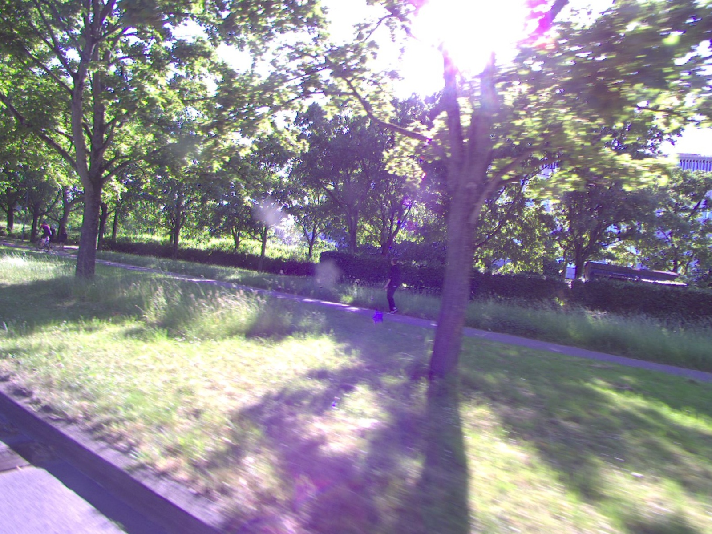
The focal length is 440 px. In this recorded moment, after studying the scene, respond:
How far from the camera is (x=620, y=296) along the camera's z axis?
20507 mm

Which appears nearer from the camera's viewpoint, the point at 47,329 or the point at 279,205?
the point at 47,329

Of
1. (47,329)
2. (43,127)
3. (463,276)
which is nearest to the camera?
(463,276)

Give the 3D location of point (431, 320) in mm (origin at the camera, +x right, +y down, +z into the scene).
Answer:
(2528, 1718, 14441)

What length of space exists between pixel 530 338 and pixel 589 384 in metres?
5.70

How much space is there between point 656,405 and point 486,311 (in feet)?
30.7

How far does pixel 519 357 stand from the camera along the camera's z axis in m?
8.75

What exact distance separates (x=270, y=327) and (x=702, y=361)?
10510 millimetres

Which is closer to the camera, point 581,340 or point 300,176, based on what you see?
point 581,340

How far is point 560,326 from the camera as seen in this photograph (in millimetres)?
12706

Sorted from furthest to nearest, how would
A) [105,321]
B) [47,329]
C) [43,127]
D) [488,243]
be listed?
[488,243] → [43,127] → [105,321] → [47,329]

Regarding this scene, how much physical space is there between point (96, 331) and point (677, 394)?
29.6 ft

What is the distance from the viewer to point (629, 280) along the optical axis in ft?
80.9

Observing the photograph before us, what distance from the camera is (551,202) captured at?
737cm

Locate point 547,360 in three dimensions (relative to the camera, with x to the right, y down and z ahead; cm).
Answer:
(392, 185, 875)

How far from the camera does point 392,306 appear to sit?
577 inches

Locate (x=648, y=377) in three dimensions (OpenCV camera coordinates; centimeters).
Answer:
(554, 201, 800)

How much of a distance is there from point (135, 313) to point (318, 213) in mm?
26310

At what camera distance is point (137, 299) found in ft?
28.7

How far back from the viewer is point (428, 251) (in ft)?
183

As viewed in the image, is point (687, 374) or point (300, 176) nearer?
point (687, 374)

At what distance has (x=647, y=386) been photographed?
711 centimetres

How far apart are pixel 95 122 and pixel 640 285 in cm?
2262
